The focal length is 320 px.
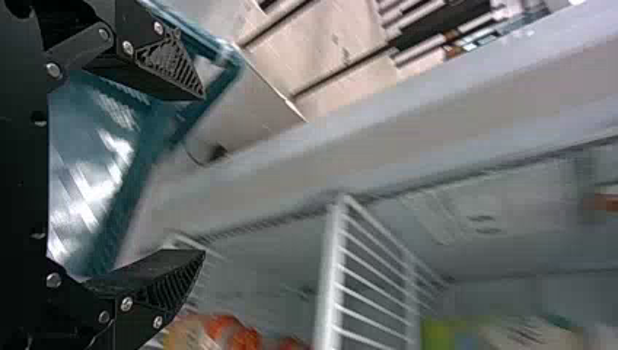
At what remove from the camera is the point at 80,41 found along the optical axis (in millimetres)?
108

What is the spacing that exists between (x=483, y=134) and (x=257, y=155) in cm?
21.5

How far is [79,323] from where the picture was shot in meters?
0.098

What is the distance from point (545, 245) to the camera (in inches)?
14.62

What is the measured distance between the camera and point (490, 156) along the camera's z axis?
257 millimetres

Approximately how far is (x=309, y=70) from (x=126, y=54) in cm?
142.8

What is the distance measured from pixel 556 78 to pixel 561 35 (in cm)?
2.4

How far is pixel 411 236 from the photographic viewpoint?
0.394 m

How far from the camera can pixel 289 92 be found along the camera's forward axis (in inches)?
50.61

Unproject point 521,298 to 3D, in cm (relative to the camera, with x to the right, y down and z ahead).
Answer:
(30.2, 18.2, 45.7)

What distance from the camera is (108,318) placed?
10.5cm

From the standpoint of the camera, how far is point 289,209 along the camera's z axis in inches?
14.47

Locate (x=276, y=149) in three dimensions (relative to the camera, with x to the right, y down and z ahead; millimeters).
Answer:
(-38, -24, 319)

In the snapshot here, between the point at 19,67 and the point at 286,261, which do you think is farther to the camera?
the point at 286,261

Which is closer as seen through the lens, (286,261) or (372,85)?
(286,261)

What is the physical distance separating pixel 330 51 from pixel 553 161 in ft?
5.376

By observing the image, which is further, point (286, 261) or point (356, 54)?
point (356, 54)
